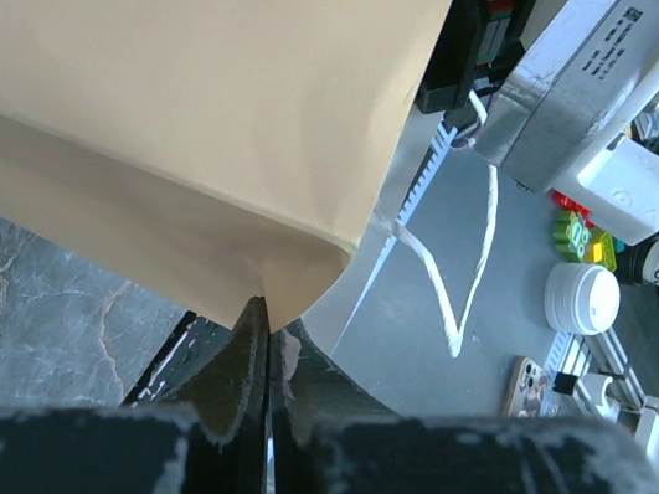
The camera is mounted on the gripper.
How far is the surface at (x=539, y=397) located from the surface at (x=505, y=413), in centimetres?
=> Around 7.2 cm
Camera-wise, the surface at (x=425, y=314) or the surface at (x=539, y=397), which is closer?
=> The surface at (x=425, y=314)
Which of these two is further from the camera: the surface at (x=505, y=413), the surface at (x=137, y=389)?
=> The surface at (x=505, y=413)
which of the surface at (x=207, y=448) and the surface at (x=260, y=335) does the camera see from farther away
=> The surface at (x=260, y=335)
